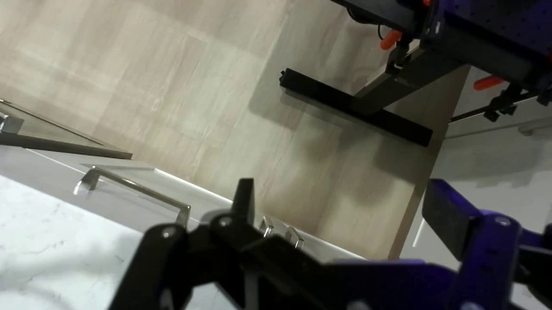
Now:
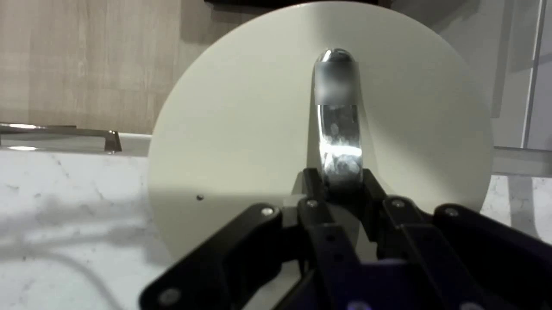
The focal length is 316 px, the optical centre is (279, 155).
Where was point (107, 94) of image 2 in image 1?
[168, 133]
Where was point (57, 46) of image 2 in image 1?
[144, 80]
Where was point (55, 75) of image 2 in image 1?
[132, 103]
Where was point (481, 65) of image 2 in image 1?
hidden
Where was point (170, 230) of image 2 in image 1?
out of view
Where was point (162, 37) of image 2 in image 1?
[233, 101]
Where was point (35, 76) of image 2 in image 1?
[116, 98]
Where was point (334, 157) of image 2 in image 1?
out of view
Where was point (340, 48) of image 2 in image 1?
hidden
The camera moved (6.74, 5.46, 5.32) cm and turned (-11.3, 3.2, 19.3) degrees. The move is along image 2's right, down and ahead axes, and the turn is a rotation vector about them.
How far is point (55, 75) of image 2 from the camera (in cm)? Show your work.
Same point in image 1: (132, 103)
Lens distortion: small
Without the rotation = (132, 103) rotated by (11.3, -3.2, -19.3) degrees = (84, 94)
Shift in x = 84 - 55 = 29 px
Pixels from centre = 84 - 279 = -195 px
Depth = (focal length * move right - pixels from centre * move ahead) / shift = (316 * 6.74 - (-195) * 5.32) / 29 = (2129.84 - (-1037.4)) / 29 = 3167.24 / 29 = 109.2 cm
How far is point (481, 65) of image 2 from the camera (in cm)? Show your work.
Same point in image 1: hidden, so can't triangulate
Depth by eye ≈ 69.0 cm
